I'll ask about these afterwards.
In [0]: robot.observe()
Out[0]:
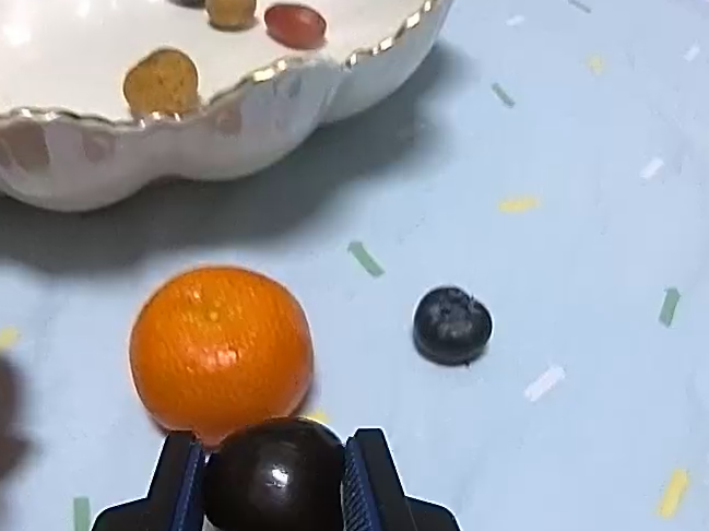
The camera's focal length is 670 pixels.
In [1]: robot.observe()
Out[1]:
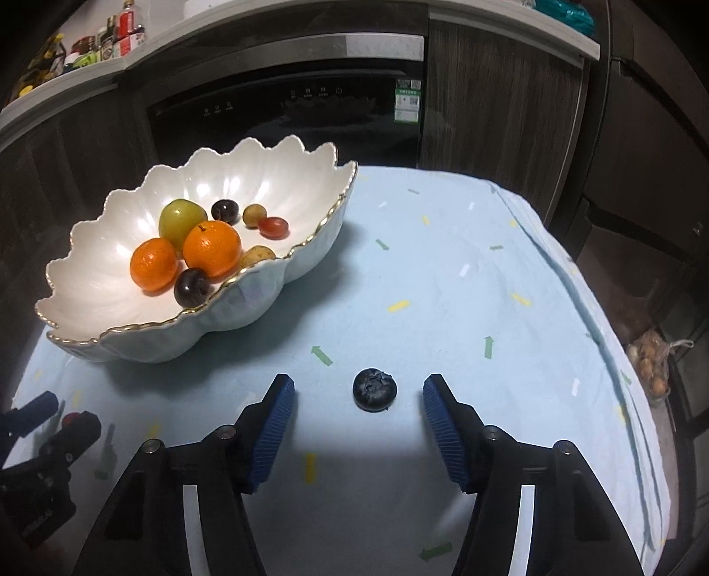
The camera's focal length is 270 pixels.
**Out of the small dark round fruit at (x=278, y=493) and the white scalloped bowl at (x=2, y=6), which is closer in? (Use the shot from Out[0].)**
the small dark round fruit

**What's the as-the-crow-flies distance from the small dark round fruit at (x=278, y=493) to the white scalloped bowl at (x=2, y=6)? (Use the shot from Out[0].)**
around 30.3 centimeters

